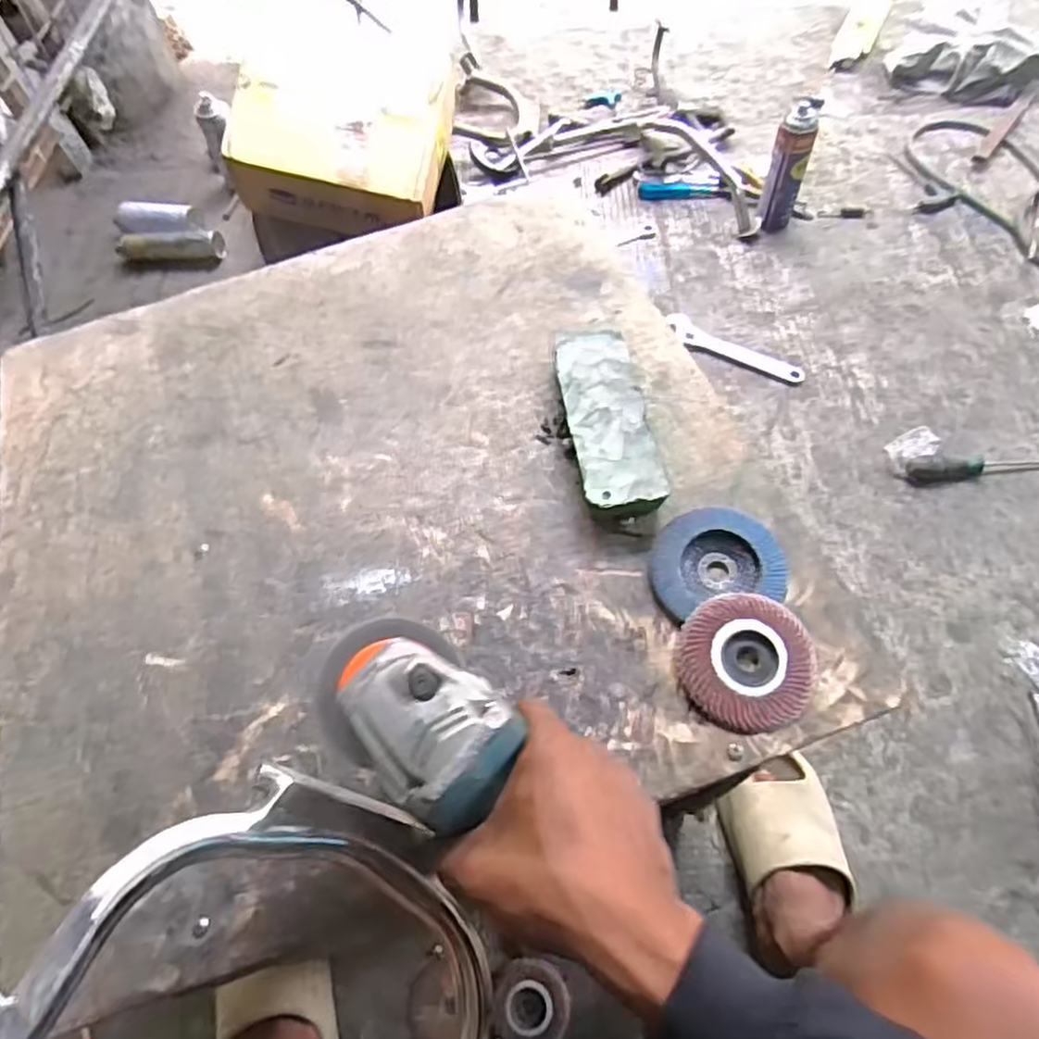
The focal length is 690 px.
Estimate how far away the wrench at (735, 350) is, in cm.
115.1
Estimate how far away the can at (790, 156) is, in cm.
124.2
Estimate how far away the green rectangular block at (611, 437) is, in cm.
55.2
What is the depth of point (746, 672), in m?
0.455
